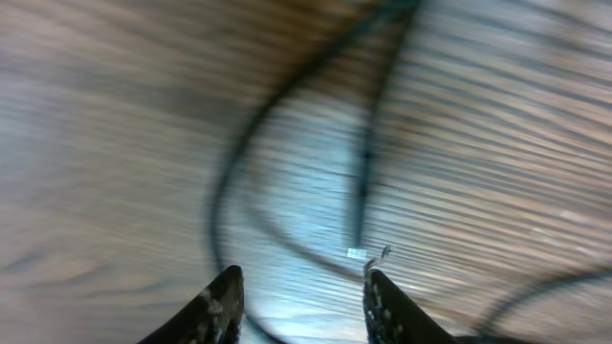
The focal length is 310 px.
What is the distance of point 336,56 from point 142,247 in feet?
0.365

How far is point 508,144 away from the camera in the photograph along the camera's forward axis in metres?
0.095

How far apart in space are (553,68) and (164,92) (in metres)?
0.111

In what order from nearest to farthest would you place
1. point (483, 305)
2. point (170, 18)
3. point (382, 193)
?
point (170, 18) → point (382, 193) → point (483, 305)

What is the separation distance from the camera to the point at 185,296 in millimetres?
148

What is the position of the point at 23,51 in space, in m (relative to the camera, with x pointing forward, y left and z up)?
(0.093, 0.085, 0.037)

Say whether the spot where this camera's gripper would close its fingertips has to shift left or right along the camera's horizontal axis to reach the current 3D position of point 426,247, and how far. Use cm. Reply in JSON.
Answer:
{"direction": "right", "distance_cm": 4.7}

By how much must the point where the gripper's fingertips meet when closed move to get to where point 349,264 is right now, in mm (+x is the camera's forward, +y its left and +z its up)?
(32, -18, -4)

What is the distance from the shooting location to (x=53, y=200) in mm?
123

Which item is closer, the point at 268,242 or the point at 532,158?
the point at 532,158

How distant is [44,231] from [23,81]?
2.71 inches

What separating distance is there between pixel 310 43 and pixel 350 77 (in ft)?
0.048

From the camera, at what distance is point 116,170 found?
0.112 m

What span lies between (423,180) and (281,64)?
59mm

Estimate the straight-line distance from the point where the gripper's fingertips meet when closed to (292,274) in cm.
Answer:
4.0

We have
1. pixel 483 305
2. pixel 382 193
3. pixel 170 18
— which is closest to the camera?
pixel 170 18

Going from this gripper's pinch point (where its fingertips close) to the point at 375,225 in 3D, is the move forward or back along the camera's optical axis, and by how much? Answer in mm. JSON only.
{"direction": "forward", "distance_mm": 20}

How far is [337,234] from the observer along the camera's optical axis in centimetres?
11.9

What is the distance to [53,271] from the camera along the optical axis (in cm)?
14.7

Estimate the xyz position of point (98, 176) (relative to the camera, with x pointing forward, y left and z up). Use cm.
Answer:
(11.5, 7.7, -0.1)

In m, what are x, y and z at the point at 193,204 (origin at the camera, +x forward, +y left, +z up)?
(0.118, 0.043, -0.012)

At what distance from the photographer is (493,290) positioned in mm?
128

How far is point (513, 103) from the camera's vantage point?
0.088m

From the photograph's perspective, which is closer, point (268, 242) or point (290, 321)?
point (268, 242)

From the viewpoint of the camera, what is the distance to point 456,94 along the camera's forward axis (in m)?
0.088

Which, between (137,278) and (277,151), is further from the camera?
(137,278)
